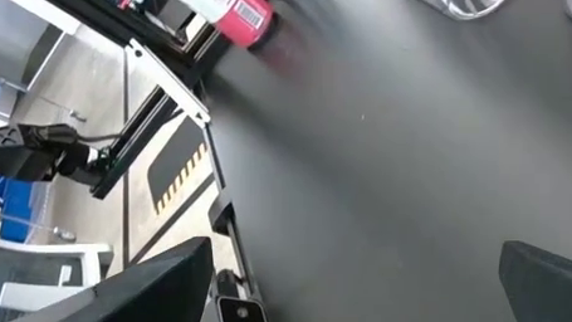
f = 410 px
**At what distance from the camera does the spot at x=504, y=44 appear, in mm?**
276

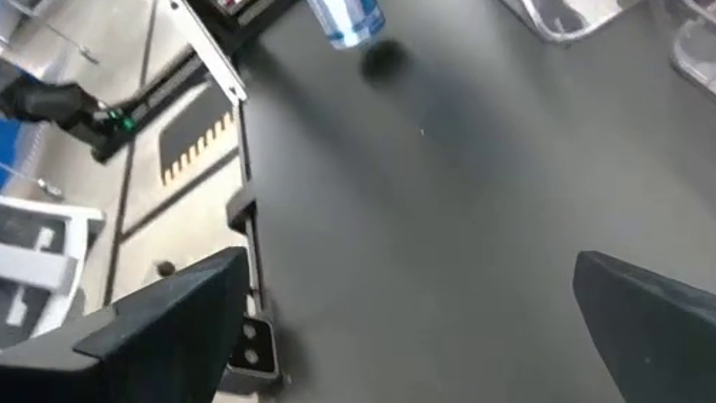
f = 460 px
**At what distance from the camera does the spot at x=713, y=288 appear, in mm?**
199

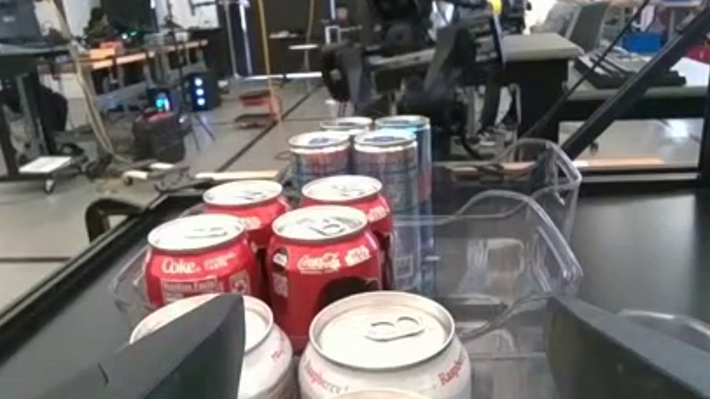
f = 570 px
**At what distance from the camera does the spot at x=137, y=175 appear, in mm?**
4044

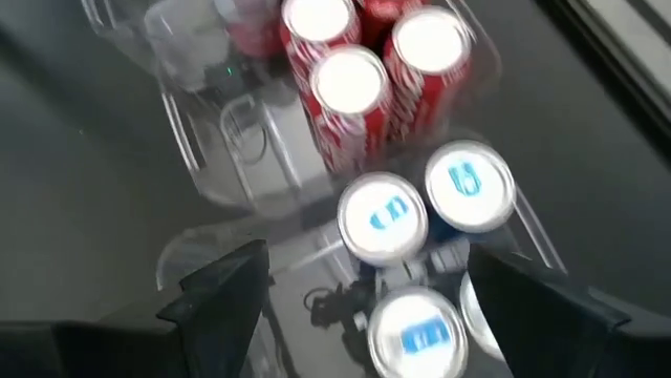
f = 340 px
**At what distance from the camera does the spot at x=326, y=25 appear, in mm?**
254

